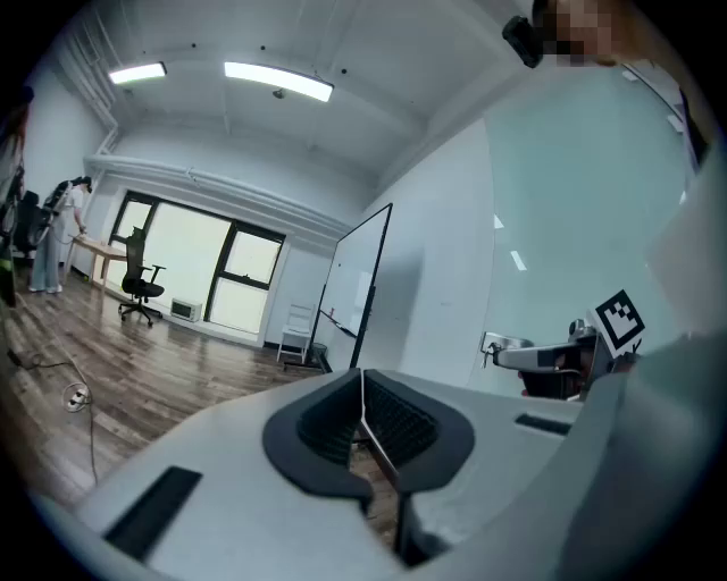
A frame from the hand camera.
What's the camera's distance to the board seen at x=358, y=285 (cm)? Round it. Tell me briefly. It's about 124 centimetres away.
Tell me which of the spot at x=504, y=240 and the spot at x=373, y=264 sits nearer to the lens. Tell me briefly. It looks like the spot at x=504, y=240 is nearer.
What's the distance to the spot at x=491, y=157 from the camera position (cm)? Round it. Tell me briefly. It's roughly 67 centimetres from the lens.
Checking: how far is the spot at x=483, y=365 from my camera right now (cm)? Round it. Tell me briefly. 48 centimetres, roughly.
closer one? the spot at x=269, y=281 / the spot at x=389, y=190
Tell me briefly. Closer: the spot at x=389, y=190
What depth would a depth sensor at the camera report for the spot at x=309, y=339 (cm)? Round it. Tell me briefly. It's 225 centimetres away.
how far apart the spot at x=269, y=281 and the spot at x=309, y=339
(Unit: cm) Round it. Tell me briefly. It's about 119 centimetres.
